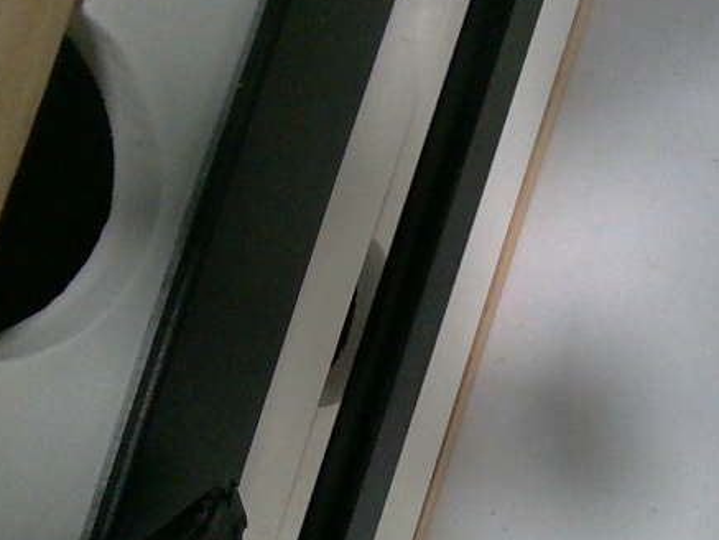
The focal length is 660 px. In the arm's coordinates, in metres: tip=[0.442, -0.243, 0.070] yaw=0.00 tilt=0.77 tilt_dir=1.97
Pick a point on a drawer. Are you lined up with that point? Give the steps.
Drawer: pixel (181, 48)
Spot straight below the gripper: (596, 479)
Gap right in the image ≈ -0.032 m
Gap up in the image ≈ 0.057 m
Image right, in the arm's axes = (cos(yaw), sin(yaw)) = (cos(0.00), sin(0.00)) = (1.000, 0.000)
Image up, in the arm's axes = (-sin(yaw), cos(yaw)) = (0.000, 1.000)
Move = gap right × image right + gap up × image up = -0.032 × (1.000, 0.000) + 0.057 × (0.000, 1.000) = (-0.032, 0.057) m
Goal = tip + move = (0.442, -0.243) + (-0.032, 0.057) = (0.410, -0.186) m
Distance to move = √((-0.032)² + 0.057²) = 0.065 m
Lined up (within 0.02 m)? 0.065 ≥ 0.02, so no
